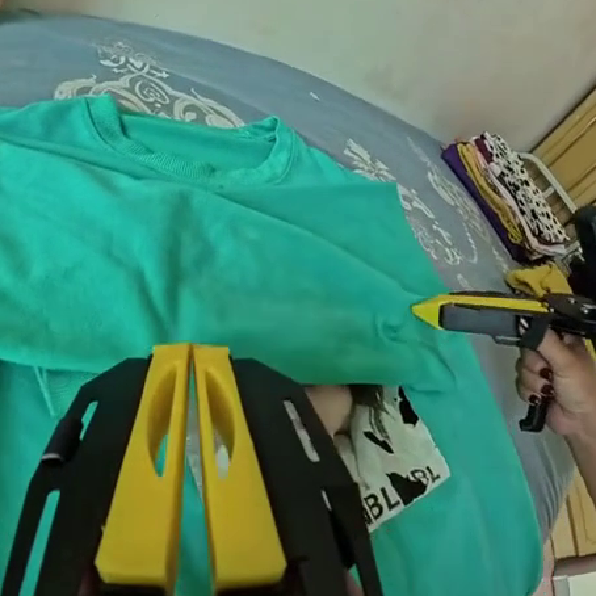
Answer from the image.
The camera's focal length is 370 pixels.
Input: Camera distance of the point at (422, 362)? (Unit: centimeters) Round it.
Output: In camera coordinates, the point at (422, 362) has a depth of 38 cm.
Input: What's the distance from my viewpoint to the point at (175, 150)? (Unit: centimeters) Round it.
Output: From the viewpoint of this photo, the point at (175, 150) is 36 cm away.
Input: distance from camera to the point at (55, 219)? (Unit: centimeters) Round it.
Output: Along the camera's viewing axis, the point at (55, 219) is 21 cm out.
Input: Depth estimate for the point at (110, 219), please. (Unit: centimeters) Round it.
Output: The estimated depth of the point at (110, 219) from the camera is 23 cm.
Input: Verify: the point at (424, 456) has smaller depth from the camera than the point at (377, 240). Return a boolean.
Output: true
